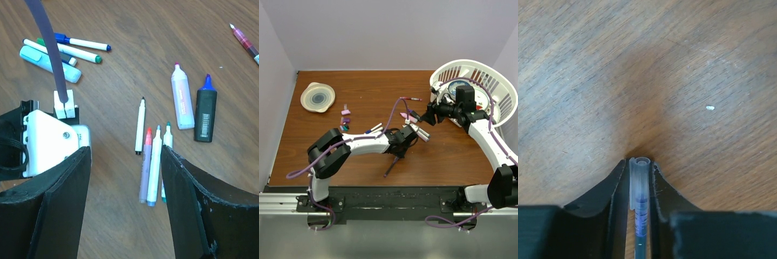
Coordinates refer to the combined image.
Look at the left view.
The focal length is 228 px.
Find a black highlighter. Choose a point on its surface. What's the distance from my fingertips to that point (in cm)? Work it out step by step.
Where the fingertips would meet: pixel (124, 151), depth ≈ 14.9 cm
Black highlighter: pixel (205, 112), depth ≈ 31.7 cm
Ahead = object depth - fingertip depth = 31.7 - 14.9 = 16.8 cm
Right of the fingertips ≈ 11.1 cm
Down from the fingertips ≈ -3.4 cm
Distance = √(ahead² + right² + down²) = √(16.8² + 11.1² + (-3.4)²) = 20.4 cm
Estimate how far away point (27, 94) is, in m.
0.38
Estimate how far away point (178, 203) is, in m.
0.10
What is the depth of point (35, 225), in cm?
6.2
